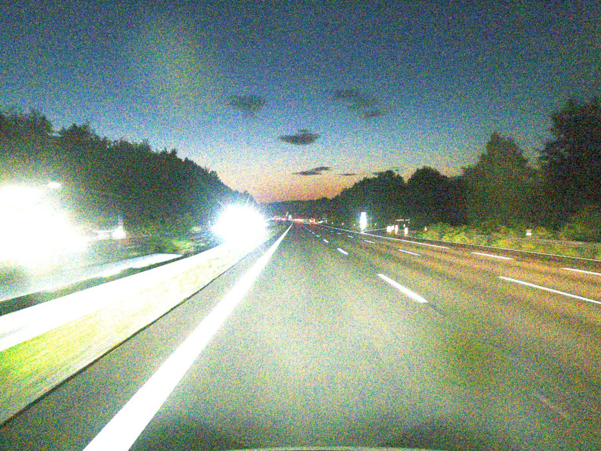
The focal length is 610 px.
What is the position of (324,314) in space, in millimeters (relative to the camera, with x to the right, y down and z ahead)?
(417, 1469, 10574)

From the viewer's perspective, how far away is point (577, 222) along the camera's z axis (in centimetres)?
3792

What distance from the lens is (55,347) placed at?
6564 mm

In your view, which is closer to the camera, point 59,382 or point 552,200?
point 59,382

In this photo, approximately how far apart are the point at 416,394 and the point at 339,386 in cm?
75

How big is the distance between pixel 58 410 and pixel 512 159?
57526 mm

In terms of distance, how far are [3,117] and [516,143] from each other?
175 feet

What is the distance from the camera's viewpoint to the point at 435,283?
16.2 metres

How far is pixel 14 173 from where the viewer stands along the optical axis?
2425 inches

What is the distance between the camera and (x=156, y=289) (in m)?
11.5

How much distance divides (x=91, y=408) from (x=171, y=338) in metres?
3.08

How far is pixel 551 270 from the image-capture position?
21.7 meters

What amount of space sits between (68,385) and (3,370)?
669mm

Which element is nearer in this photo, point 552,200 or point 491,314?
point 491,314

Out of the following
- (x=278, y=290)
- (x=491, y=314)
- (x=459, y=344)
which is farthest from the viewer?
(x=278, y=290)

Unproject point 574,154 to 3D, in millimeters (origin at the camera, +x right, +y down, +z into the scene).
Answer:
(19511, -4822, 42781)

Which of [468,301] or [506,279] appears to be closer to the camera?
[468,301]

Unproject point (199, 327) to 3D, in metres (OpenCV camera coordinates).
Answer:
(-1.49, 1.43, 8.98)

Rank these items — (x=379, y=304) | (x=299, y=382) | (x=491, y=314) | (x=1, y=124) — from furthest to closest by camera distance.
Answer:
(x=1, y=124)
(x=379, y=304)
(x=491, y=314)
(x=299, y=382)

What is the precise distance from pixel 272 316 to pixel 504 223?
4761 centimetres

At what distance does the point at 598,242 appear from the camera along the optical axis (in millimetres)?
35499

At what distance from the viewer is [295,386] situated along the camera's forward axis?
19.3 feet

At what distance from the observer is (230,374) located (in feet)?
20.5
